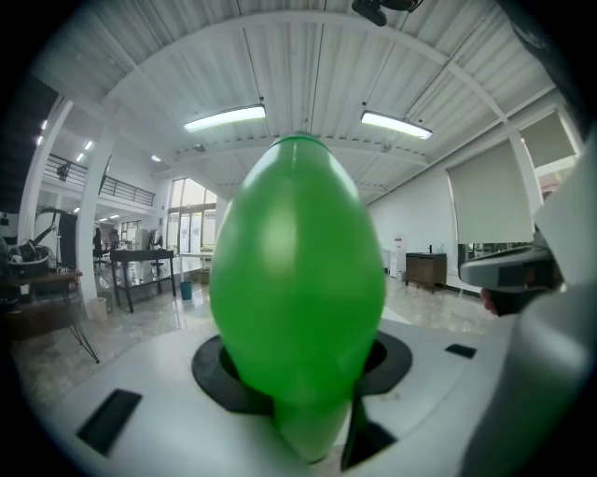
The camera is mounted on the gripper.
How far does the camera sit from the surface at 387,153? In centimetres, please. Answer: approximately 231.4 centimetres
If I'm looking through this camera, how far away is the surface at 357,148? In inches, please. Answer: approximately 90.7 inches
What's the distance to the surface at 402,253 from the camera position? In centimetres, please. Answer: approximately 372.5 centimetres
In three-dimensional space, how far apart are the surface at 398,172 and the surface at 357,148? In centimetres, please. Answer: approximately 193.2 centimetres
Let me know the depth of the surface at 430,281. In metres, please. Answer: approximately 2.393 metres
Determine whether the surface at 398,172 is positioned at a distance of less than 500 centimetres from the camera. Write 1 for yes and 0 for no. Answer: 1
